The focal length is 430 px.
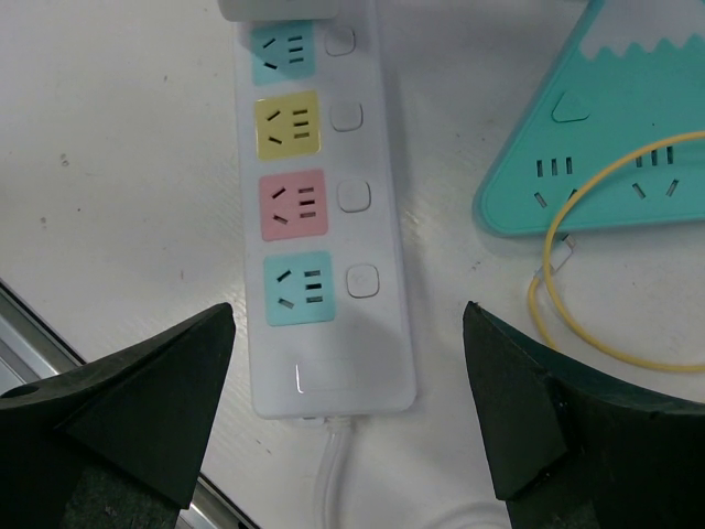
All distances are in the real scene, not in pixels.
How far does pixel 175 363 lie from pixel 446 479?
0.17 metres

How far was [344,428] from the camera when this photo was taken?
0.744 feet

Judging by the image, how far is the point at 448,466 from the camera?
0.22 meters

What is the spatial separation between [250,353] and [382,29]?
197 mm

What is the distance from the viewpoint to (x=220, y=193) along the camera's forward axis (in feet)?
0.84

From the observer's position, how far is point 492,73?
0.24 m

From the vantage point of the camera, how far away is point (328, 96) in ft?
0.72

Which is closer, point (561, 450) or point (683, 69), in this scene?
point (561, 450)

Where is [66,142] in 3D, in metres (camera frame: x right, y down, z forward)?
(-0.191, -0.078, 0.278)

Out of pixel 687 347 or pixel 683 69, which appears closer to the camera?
pixel 683 69

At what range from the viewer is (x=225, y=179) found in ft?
0.84

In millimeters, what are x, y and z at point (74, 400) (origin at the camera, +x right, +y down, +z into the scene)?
(-47, 23, 70)

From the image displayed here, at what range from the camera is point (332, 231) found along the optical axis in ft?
0.69

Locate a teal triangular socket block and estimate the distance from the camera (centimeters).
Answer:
(595, 143), 19.3 centimeters

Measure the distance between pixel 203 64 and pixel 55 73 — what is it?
0.351ft

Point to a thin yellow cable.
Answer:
[545,287]

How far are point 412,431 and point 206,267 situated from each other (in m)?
0.15

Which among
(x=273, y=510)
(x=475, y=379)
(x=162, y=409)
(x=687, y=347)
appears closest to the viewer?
(x=162, y=409)

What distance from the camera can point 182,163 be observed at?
0.860 feet
